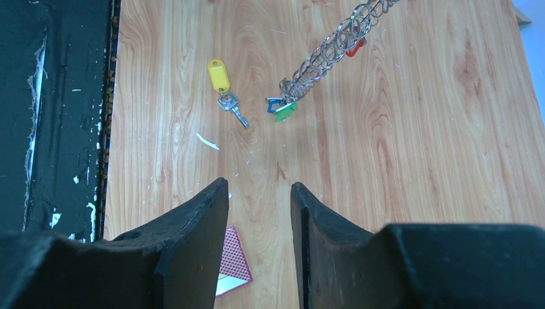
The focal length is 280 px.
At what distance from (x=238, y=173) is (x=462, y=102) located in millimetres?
397

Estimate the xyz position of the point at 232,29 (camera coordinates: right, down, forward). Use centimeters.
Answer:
(-5.1, -17.3, 38.5)

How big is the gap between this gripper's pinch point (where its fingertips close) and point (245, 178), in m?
0.198

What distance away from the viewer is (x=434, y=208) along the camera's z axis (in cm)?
40.3

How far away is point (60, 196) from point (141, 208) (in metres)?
0.083

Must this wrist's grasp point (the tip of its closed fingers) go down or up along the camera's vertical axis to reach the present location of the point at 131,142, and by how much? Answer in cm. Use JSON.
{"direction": "up", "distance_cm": 3.0}

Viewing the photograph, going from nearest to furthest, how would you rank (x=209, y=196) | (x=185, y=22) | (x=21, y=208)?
(x=209, y=196) < (x=21, y=208) < (x=185, y=22)

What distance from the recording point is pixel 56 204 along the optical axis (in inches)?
11.44

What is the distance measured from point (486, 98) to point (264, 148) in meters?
0.411

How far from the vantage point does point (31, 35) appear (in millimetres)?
316

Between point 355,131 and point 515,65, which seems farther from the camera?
point 515,65

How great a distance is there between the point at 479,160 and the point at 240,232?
400 millimetres

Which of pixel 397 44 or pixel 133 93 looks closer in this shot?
pixel 133 93

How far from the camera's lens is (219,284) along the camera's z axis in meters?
0.293

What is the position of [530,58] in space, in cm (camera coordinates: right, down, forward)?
(50.1, -18.1, 52.5)

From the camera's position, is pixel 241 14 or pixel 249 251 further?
pixel 241 14

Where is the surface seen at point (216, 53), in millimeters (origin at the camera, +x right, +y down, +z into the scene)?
(-71, -134, 371)

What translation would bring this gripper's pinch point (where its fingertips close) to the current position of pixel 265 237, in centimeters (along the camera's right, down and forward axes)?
(0.1, 8.5, 18.7)

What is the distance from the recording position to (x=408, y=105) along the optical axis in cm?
43.1

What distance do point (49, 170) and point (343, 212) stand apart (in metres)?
0.350

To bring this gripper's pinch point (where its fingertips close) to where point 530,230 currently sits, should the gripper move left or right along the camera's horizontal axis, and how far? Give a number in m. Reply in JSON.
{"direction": "right", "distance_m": 0.039}

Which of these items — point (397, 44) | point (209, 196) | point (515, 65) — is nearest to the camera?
point (209, 196)

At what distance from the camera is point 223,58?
1.222 ft

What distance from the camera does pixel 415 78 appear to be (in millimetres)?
446

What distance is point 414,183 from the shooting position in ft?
1.325

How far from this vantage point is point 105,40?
339mm

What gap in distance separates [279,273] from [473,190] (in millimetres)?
335
